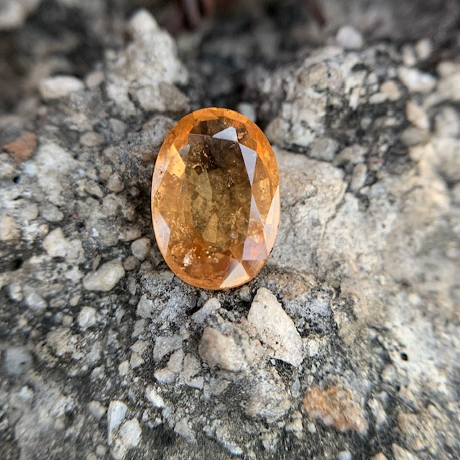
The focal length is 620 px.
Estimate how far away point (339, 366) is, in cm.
3.5
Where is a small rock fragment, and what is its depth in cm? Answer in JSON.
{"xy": [275, 327], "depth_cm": 3.5}
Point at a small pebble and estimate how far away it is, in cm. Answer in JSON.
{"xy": [349, 38], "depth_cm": 4.1}
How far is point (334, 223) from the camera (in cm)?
3.8
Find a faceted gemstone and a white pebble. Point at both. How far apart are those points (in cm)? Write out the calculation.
Faceted gemstone: pixel (215, 198), depth ~ 3.6 cm
White pebble: pixel (59, 87), depth ~ 3.9 cm
Gap in the image plane ~ 1.2 cm
Depth gap = 3.9 - 3.6 = 0.3 cm
Straight-line distance = sqrt(gap in the image plane**2 + depth gap**2) = sqrt(1.2**2 + 0.3**2) = 1.2 cm
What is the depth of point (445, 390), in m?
0.035
